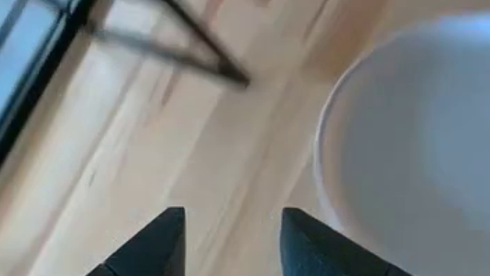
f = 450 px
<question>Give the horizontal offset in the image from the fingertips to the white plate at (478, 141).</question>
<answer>17.2 cm right</answer>
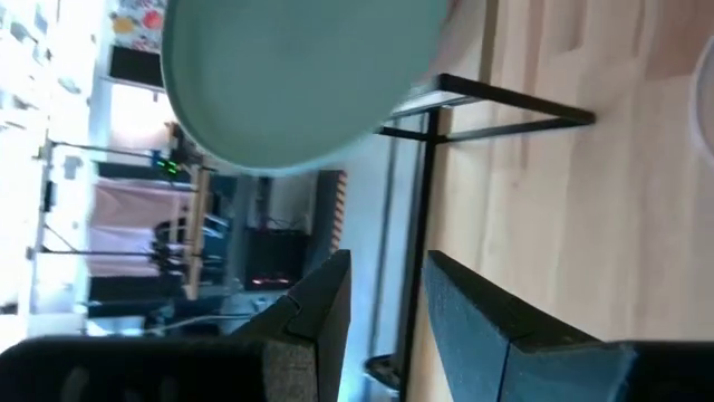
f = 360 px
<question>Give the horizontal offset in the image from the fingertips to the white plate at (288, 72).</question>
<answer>5.4 cm left</answer>
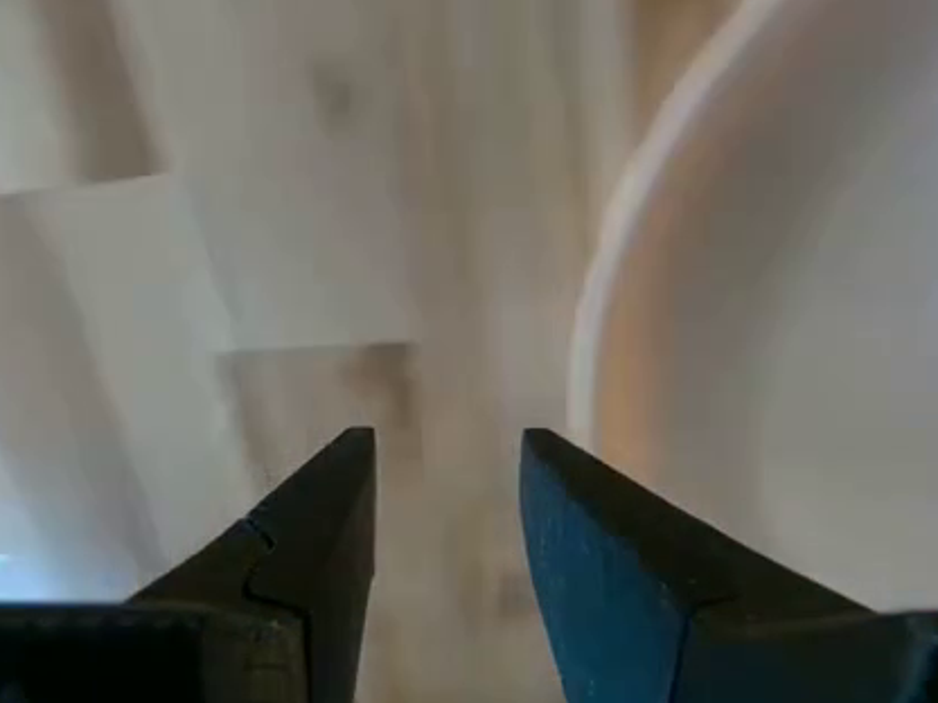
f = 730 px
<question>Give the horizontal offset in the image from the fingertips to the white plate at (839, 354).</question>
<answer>7.1 cm right</answer>
